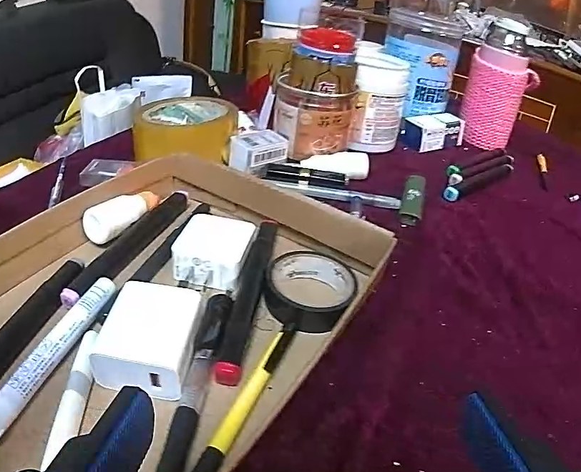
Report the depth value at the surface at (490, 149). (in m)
That's 0.543 metres.
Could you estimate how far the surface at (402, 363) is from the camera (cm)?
It's roughly 24.3 centimetres from the lens.
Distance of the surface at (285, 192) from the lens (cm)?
Estimated at 32.0 centimetres.
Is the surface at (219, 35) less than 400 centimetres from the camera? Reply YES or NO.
YES
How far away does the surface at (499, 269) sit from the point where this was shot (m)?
0.330 metres.
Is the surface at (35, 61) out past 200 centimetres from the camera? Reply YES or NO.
NO
